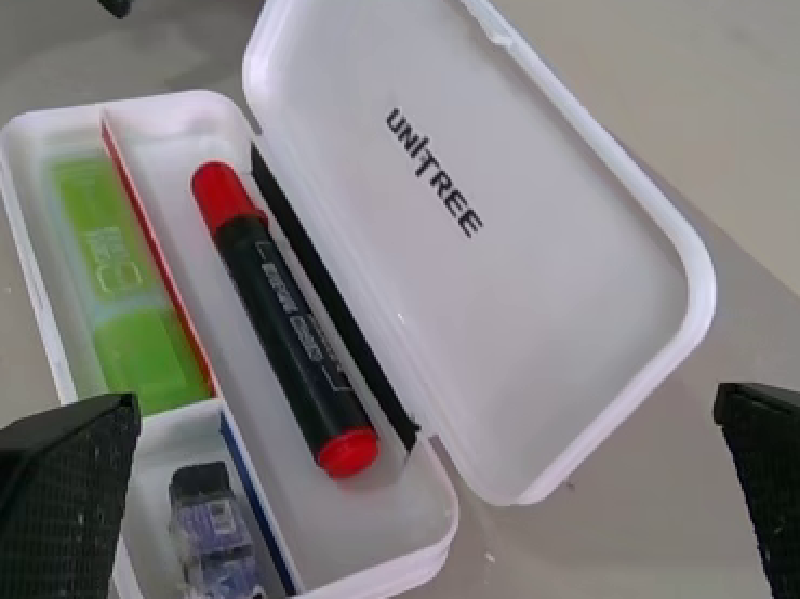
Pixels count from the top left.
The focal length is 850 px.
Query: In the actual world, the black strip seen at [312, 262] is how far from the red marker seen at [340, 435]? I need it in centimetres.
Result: My estimate is 6.8 centimetres.
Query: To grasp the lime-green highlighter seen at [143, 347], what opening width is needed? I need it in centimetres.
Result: It's about 2.4 centimetres across.
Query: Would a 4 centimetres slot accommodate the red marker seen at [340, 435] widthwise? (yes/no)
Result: Yes
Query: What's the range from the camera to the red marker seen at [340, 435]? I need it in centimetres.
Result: Somewhere near 22.1 centimetres.
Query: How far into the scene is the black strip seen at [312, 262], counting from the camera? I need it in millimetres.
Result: 267 millimetres.
